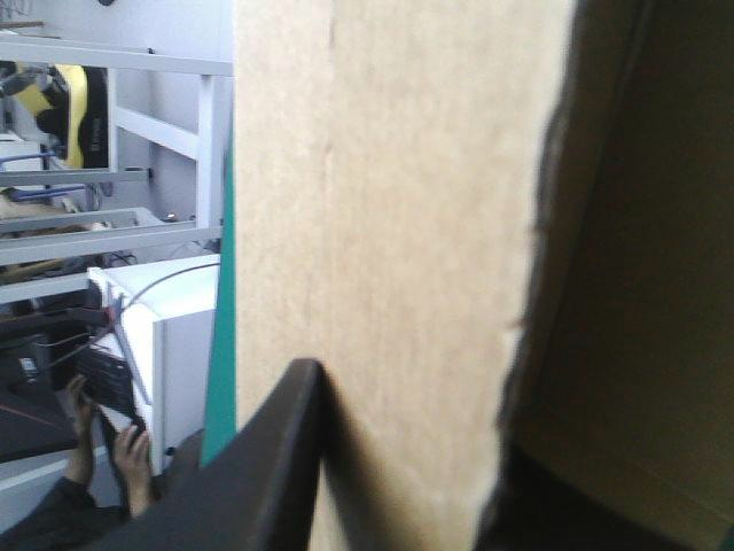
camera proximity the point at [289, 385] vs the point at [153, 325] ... The point at [289, 385].
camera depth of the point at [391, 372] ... 8.1cm.
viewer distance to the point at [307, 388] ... 9.8cm.
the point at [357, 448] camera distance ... 9.0cm.
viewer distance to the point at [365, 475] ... 8.8cm.
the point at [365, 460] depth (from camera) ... 8.8cm.
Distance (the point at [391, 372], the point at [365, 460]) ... 1.7cm.
